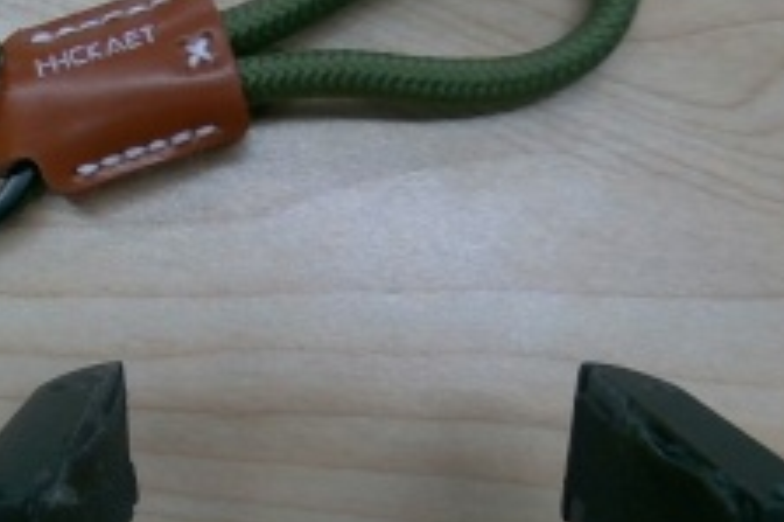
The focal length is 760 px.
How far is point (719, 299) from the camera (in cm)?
12.6
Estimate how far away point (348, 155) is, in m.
0.123
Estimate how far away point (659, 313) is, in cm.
12.6
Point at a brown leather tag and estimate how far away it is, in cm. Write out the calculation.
Pixel: (113, 89)
Edge pixels: (81, 14), (129, 168)
Span in the image = √((129 - 81)² + (168 - 14)²) = 161 px
Physical span ≈ 2.4 cm
Depth = focal length × physical span / span in the image = 760 × 2.4 / 161 = 11.3 cm
